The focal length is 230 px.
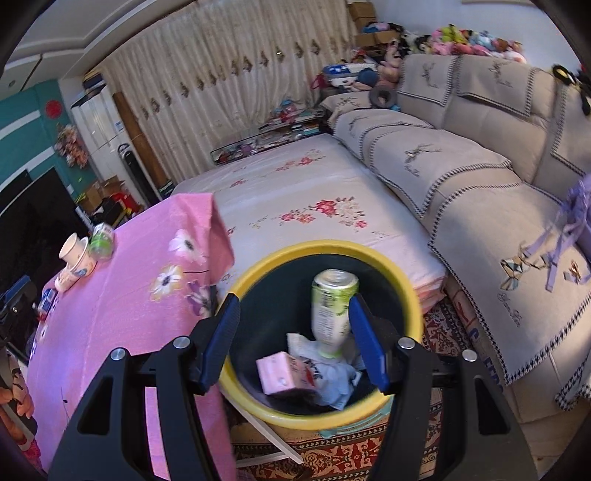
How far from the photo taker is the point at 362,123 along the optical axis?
132.0 cm

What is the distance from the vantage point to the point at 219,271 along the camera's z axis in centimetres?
62.5

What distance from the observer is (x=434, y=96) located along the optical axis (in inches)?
43.21

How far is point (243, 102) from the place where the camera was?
2325 millimetres

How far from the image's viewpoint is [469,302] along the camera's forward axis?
1.931ft

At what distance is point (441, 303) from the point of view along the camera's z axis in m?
0.805

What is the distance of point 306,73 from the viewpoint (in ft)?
6.885

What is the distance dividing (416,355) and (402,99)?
79.98 inches

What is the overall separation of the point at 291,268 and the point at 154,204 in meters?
2.561

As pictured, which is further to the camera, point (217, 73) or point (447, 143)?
point (217, 73)

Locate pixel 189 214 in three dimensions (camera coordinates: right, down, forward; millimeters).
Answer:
(-203, -54, 410)

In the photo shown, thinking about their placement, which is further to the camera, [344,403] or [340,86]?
[340,86]

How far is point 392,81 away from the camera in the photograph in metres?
1.549

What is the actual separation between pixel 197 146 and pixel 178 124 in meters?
0.402

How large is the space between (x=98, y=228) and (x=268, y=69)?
101.51 inches

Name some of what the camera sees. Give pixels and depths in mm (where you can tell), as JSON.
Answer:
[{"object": "flowered bed sheet", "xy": [296, 195], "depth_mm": 1385}, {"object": "pink carton", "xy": [286, 374], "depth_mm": 237}, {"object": "green-and-white bottle", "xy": [332, 307], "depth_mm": 286}, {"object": "patterned rug", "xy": [344, 454]}, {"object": "yellow-rimmed black bin", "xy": [406, 292], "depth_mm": 219}]

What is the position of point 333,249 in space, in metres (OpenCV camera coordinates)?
(0.054, 0.009, 0.306)

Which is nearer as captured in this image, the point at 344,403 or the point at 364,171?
the point at 344,403
